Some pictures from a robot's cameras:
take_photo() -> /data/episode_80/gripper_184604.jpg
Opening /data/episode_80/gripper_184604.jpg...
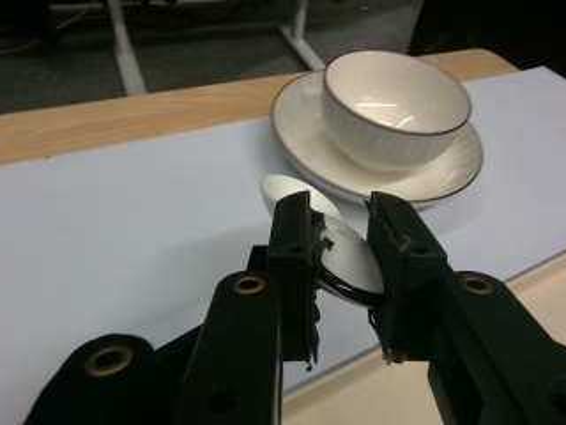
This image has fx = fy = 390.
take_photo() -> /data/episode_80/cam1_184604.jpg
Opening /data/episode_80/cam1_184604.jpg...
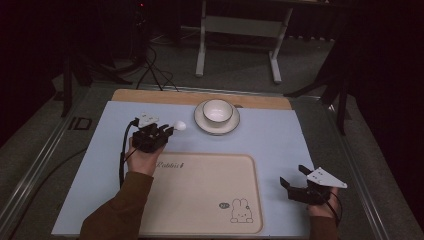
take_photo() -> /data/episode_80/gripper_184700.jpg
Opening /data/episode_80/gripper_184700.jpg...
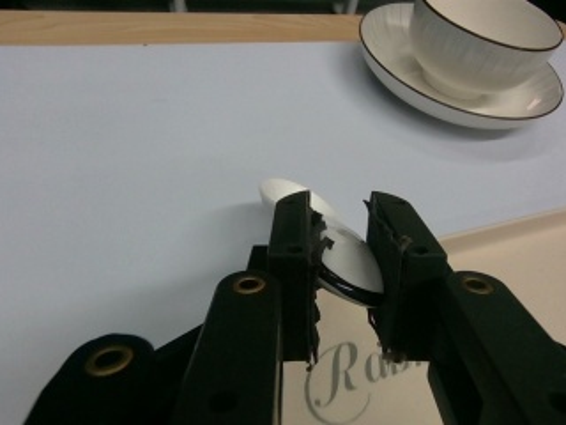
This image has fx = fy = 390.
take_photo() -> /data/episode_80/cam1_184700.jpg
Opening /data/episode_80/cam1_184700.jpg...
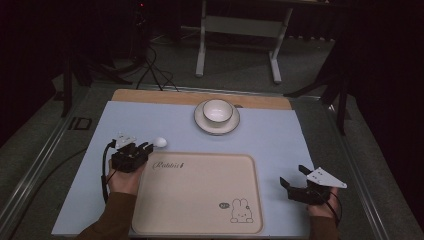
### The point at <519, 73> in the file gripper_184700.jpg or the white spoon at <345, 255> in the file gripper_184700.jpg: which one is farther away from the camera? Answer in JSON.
{"value": "point at <519, 73> in the file gripper_184700.jpg"}

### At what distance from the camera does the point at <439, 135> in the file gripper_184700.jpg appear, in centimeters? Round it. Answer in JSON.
{"value_cm": 30}

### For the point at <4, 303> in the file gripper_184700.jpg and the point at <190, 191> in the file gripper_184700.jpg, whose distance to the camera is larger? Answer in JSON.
{"value": "point at <190, 191> in the file gripper_184700.jpg"}

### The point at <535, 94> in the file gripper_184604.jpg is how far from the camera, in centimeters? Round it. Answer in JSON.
{"value_cm": 45}

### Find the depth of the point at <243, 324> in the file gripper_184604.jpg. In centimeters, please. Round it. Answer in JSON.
{"value_cm": 6}

